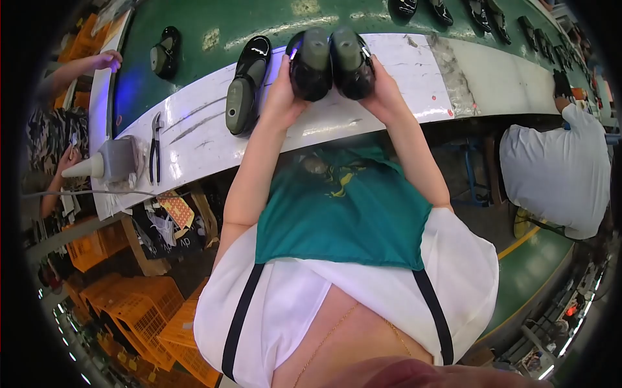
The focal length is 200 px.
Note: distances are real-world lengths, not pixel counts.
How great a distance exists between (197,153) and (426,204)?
1.590 feet

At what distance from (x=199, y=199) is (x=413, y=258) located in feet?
2.366

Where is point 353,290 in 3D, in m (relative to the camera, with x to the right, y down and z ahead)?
(0.029, 0.099, 0.179)

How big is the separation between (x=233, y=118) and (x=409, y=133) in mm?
301

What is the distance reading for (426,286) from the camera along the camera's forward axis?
0.573ft

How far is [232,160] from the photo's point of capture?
39.9 centimetres

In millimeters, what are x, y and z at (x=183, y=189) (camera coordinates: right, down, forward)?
(-465, -7, 533)

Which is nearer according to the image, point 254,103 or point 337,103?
point 254,103

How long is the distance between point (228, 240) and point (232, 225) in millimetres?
32

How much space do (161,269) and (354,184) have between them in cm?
98.0

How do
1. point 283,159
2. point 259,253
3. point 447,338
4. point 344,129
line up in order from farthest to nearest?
point 283,159 > point 344,129 > point 259,253 > point 447,338

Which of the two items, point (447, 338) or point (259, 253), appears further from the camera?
point (259, 253)

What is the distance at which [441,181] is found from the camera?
0.315 meters

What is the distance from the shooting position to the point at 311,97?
27.7cm

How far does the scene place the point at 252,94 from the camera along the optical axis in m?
0.323

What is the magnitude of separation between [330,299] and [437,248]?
14.6 centimetres

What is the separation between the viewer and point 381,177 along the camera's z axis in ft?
1.267

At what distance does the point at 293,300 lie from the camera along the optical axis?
177 mm

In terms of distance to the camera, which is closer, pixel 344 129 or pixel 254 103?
pixel 254 103

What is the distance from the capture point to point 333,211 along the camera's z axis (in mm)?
303

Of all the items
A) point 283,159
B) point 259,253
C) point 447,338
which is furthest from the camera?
point 283,159

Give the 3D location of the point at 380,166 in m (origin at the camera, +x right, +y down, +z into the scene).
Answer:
(0.131, -0.059, 0.450)

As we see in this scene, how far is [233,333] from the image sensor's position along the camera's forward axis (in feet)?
0.512
